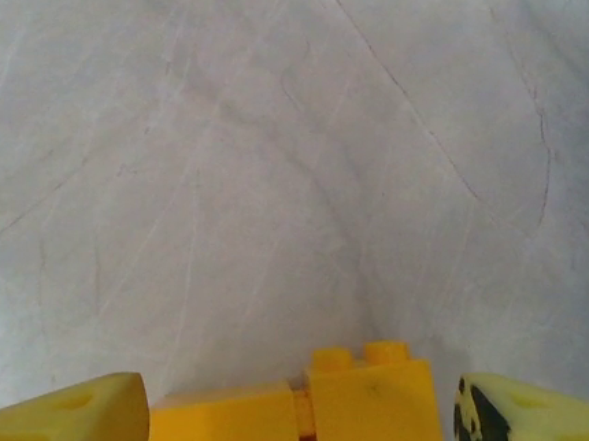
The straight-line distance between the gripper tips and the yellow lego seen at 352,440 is 2 inches.
